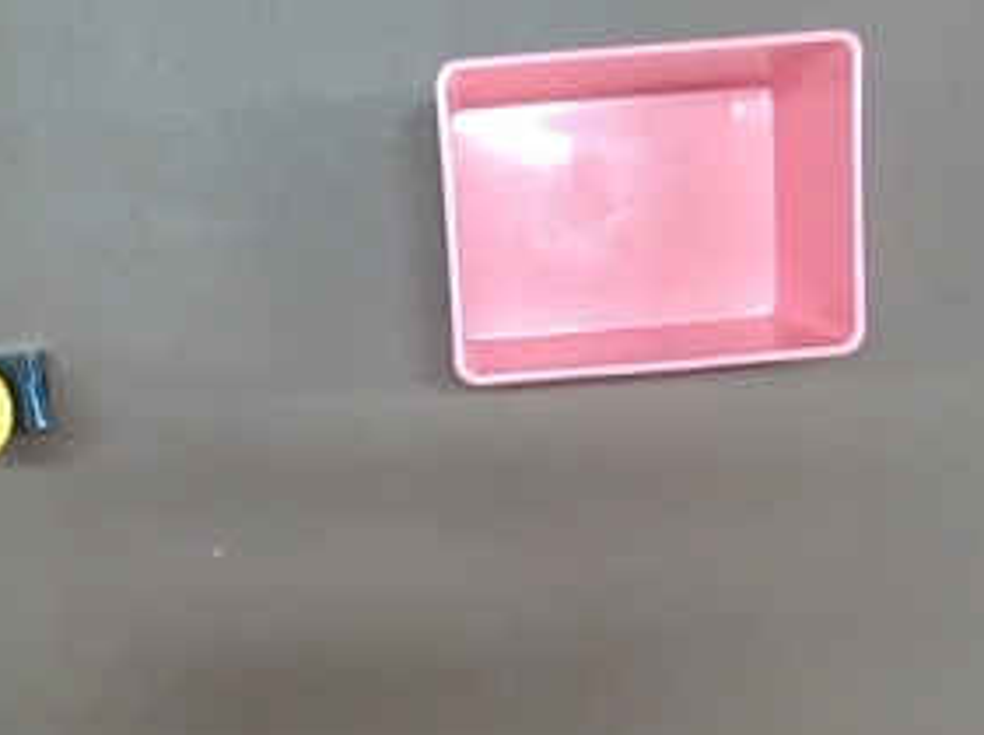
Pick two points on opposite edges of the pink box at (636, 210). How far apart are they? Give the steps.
Physical span ≈ 15.5 cm
Endpoints: (445, 224), (864, 194)
Span in pixels = sqrt((864 - 445)^2 + (224 - 194)^2) = 420 px
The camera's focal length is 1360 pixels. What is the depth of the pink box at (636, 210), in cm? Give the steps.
Distance from the camera = focal length * physical span / span in pixels = 1360 * 15.5 / 420 = 50.2 cm
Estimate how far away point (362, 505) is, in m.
0.554
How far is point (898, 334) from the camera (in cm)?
54.5
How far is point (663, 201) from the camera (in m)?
0.529
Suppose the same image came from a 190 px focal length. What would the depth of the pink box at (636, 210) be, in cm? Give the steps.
Distance from the camera = focal length * physical span / span in pixels = 190 * 15.5 / 420 = 7.0 cm
